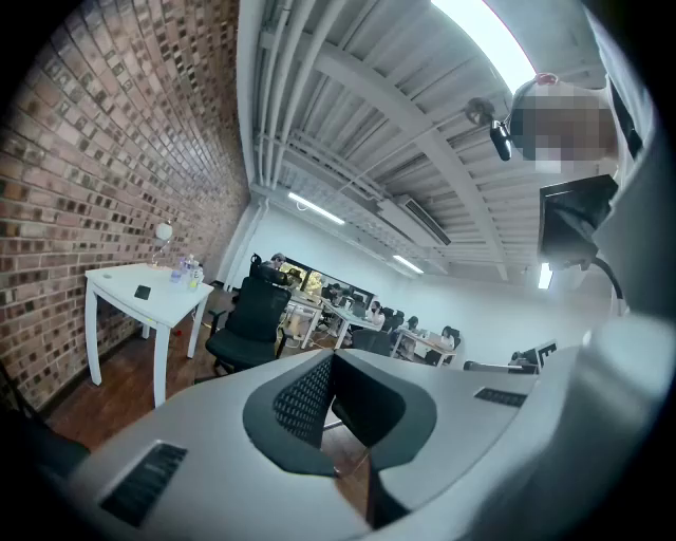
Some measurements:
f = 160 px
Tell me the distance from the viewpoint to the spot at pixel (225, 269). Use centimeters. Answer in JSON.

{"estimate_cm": 347.3}

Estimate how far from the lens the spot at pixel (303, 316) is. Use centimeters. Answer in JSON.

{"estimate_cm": 427.8}

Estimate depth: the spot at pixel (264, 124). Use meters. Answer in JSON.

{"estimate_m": 1.383}

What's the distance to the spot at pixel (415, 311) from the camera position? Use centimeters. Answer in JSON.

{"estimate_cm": 464.2}

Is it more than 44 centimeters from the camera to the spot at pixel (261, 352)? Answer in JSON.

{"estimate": true}

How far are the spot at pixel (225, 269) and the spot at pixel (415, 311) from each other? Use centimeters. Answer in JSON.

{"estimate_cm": 557.5}

